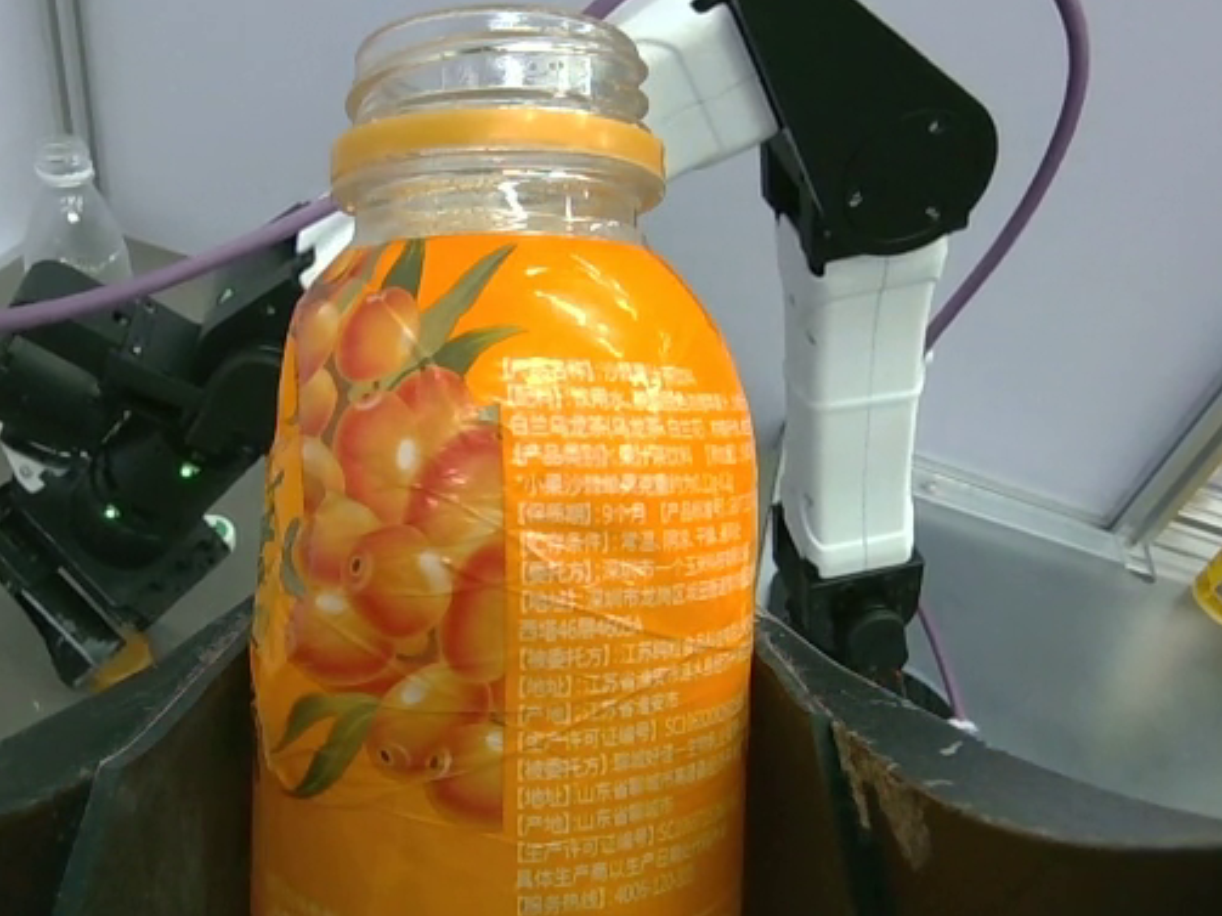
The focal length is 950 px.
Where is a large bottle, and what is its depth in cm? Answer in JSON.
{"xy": [504, 640], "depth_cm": 9.0}
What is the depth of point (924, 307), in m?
0.397
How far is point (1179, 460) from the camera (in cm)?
75.1
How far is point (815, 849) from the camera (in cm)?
9.4
